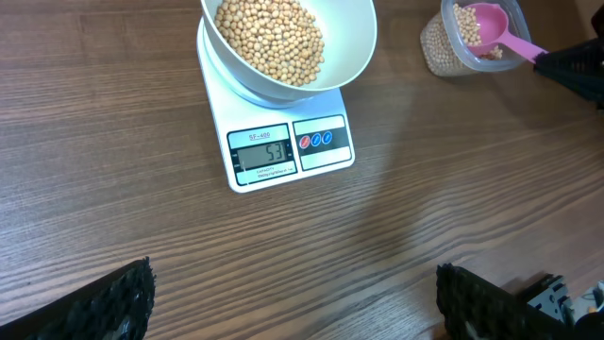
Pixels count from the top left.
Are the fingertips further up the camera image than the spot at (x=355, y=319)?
Yes
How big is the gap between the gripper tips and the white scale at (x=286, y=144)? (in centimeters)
Approximately 24.1 cm
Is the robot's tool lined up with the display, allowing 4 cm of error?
No
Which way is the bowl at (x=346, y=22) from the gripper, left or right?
Right
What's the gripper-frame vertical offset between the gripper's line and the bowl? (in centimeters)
Up by 7.1 cm
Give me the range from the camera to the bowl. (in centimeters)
Approximately 32.1 cm
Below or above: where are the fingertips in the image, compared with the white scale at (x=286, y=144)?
Below
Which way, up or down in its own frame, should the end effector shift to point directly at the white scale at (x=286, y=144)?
Down
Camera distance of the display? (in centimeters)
Approximately 31.3 cm
